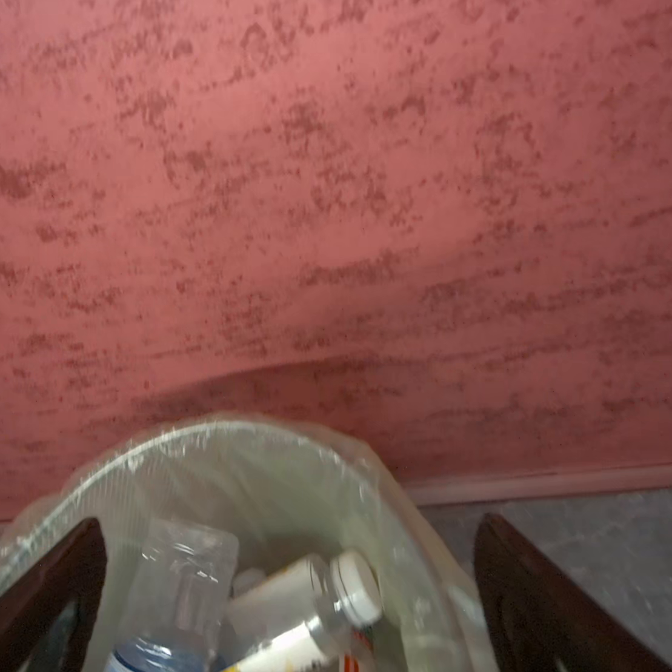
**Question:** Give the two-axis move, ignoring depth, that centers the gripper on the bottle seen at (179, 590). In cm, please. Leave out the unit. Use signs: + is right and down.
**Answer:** [-7.3, 21.7]

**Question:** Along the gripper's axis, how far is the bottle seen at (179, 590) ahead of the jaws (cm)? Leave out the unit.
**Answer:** 11.8

